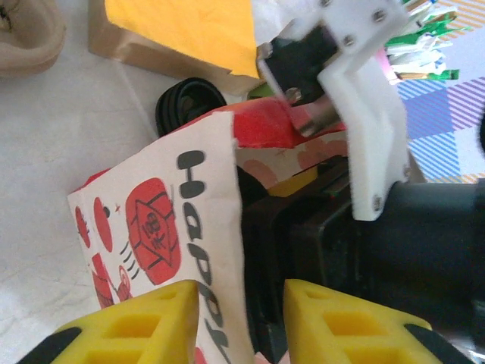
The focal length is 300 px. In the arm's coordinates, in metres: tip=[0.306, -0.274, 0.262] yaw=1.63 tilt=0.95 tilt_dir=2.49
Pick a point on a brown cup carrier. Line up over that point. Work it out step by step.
Brown cup carrier: pixel (32, 26)
Going straight down, the gripper lands at: (61, 263)
Error right in the picture ≈ -0.051 m
Error up in the picture ≈ 0.186 m
Picture right, in the arm's axes = (cos(yaw), sin(yaw)) = (cos(1.63), sin(1.63)) = (-0.059, 0.998)
Picture up, in the arm's axes = (-sin(yaw), cos(yaw)) = (-0.998, -0.059)
Move = error right · picture right + error up · picture up = -0.051 · (-0.059, 0.998) + 0.186 · (-0.998, -0.059) = (-0.183, -0.062) m
Target = tip + move = (0.306, -0.274) + (-0.183, -0.062) = (0.123, -0.336) m
Length of the move = √((-0.183)² + (-0.062)²) = 0.193 m
Lined up already (within 0.02 m)? 0.193 ≥ 0.02, so no
